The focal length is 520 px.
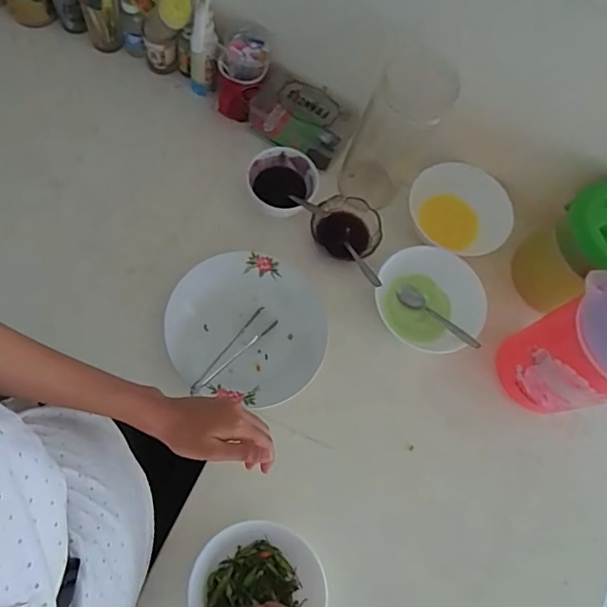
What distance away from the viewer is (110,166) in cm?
73.3

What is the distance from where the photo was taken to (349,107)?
29.41 inches

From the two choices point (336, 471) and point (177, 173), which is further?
point (177, 173)

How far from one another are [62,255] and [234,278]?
23.1 centimetres

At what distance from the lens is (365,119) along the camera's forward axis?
665 millimetres

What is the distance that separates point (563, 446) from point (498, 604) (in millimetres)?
214

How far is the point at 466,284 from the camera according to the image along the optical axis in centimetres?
70.9

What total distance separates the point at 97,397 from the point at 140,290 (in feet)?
0.827

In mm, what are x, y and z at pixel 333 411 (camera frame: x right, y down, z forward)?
(34, 139, 656)

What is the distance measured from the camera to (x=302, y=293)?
27.09 inches

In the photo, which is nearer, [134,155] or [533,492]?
[533,492]

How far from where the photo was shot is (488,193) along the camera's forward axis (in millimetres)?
750

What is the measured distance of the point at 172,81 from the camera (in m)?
0.798

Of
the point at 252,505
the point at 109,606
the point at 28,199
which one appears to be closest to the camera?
the point at 109,606

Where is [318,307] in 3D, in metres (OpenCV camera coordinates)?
(0.015, 0.006, 0.689)

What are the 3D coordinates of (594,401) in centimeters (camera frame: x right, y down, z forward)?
(32.0, 11.2, 61.2)

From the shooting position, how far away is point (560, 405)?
0.645 m

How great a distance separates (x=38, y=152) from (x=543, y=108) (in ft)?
2.241

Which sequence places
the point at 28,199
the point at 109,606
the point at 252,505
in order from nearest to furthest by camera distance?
1. the point at 109,606
2. the point at 252,505
3. the point at 28,199

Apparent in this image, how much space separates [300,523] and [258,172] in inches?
18.45

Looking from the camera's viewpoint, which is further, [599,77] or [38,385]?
[599,77]

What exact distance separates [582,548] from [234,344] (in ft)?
1.631

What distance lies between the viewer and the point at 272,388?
64.4 cm
